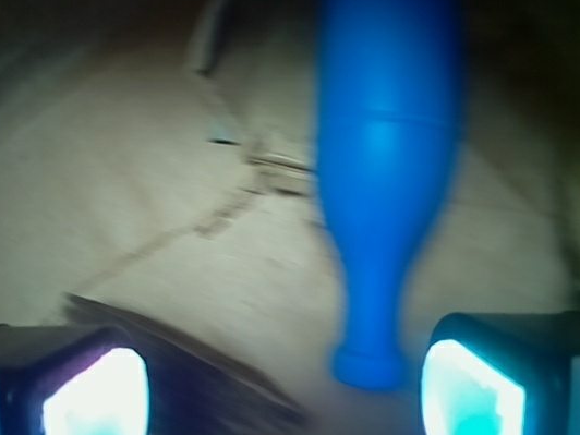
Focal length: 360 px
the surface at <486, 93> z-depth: 10.2 centimeters
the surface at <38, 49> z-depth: 10.9 centimeters
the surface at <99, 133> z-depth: 10.7 centimeters
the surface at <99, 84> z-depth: 10.9 centimeters
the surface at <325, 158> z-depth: 8.4 centimeters
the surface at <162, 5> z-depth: 11.1 centimeters
